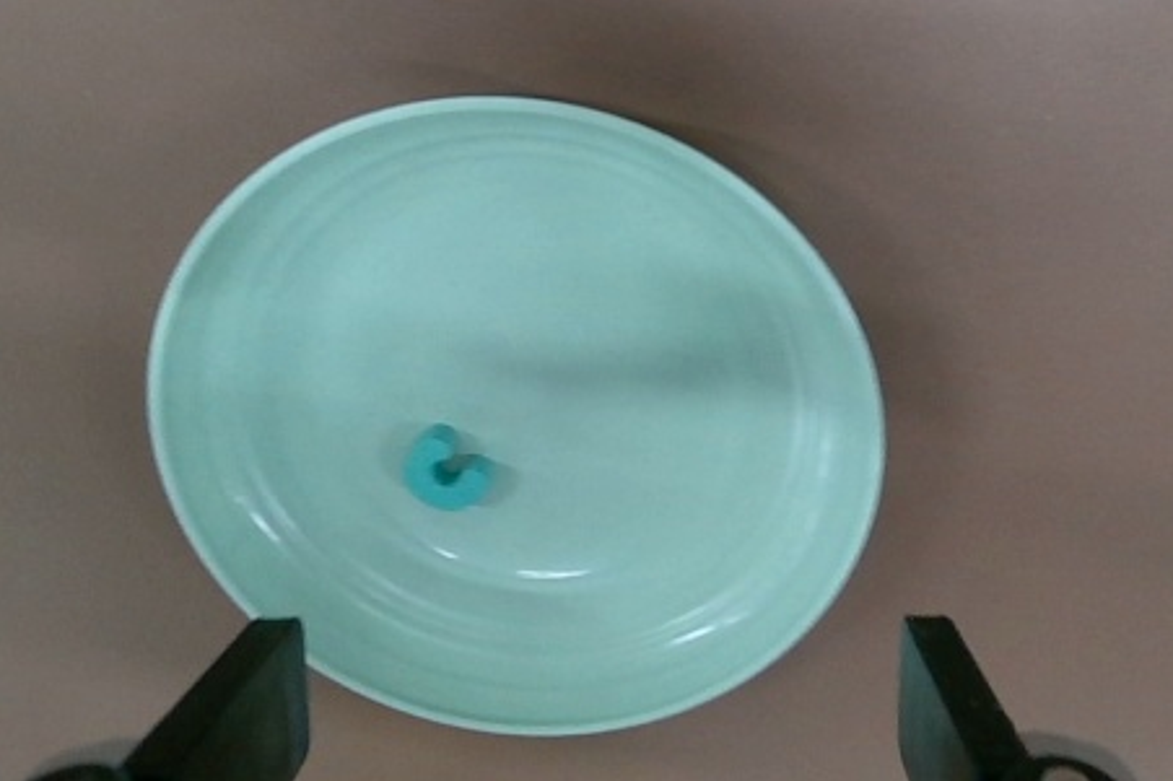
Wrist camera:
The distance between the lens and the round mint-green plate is 11 in.
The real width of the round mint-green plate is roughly 8 in.
